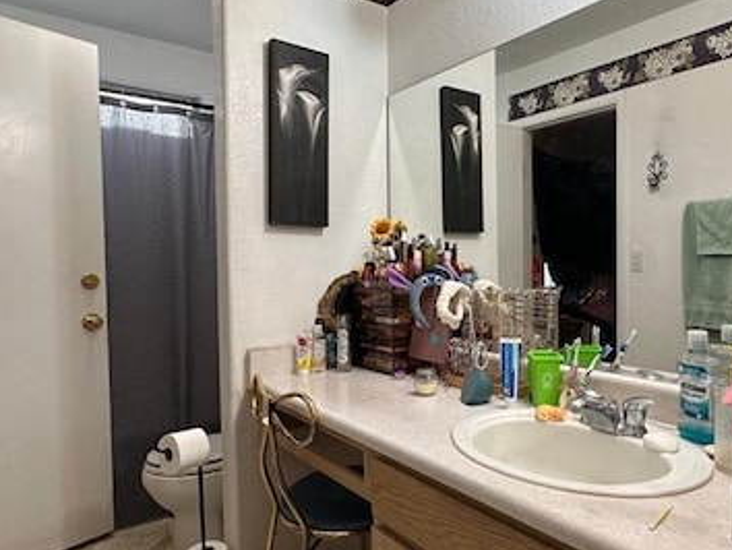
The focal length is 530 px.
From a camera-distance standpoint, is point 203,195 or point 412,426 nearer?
point 412,426

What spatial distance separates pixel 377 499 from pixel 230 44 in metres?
1.38

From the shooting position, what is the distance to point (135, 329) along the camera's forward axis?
8.15 feet

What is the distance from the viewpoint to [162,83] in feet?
10.1

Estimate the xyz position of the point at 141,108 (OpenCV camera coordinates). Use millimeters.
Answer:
(-965, -729, 2511)

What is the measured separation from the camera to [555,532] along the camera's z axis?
687 mm

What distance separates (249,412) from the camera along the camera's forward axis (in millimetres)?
1740

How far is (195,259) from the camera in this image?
2.65 meters

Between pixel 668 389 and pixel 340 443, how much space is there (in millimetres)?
1001

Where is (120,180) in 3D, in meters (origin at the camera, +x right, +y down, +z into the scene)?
(-1.04, -0.40, 2.48)

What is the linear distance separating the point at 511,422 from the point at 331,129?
47.1 inches

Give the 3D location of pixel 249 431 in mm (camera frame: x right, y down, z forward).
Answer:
(-362, 508, 1763)

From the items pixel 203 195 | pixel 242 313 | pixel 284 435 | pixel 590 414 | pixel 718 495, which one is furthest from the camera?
pixel 203 195

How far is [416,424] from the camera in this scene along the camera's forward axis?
1.14m

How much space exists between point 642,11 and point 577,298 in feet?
2.28

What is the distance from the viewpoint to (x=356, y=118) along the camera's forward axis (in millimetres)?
1943

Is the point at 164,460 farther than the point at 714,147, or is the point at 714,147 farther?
the point at 164,460

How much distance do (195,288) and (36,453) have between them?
0.90 m

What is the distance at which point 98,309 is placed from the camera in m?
2.24

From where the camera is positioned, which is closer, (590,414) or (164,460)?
(590,414)

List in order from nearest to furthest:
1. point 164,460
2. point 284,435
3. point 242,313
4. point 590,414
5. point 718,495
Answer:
point 718,495 < point 590,414 < point 284,435 < point 242,313 < point 164,460

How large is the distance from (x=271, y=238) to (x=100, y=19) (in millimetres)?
1825

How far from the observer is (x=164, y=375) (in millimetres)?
2536
